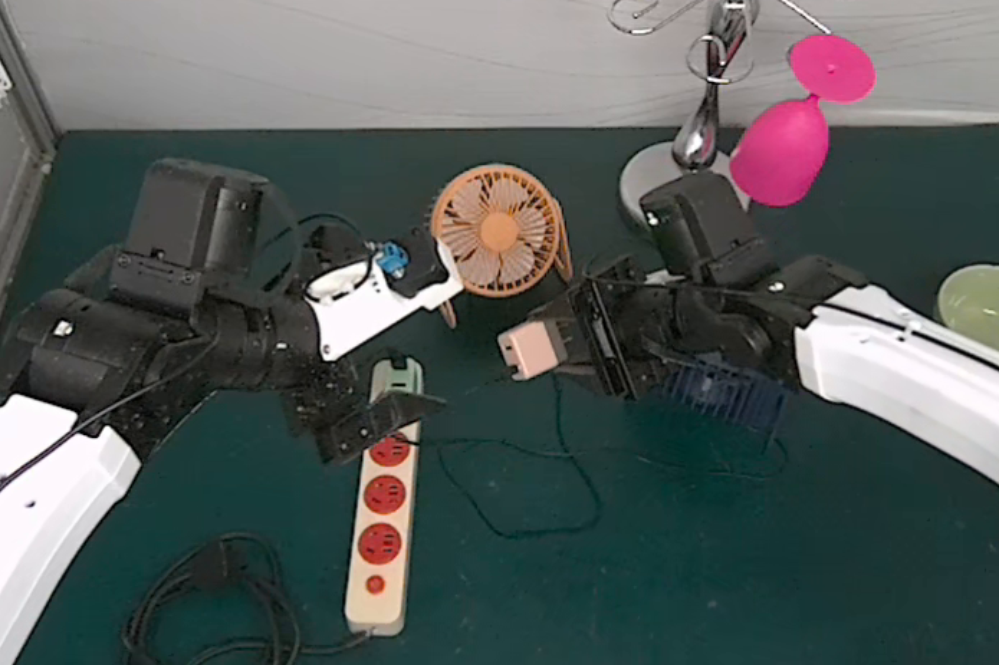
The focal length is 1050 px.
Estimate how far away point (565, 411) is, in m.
1.008
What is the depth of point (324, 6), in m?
1.120
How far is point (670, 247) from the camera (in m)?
0.728
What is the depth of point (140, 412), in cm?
49.0
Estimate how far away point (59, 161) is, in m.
1.243
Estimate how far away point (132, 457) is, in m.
0.496
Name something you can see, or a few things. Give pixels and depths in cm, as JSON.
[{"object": "pink plastic wine glass", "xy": [781, 152], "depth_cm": 99.9}, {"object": "black power strip cord", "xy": [247, 639], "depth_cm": 84.0}]
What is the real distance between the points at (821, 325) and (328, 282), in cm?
29.5
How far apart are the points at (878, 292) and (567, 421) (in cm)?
42.3
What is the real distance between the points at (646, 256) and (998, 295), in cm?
35.1
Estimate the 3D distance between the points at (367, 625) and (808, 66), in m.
0.603
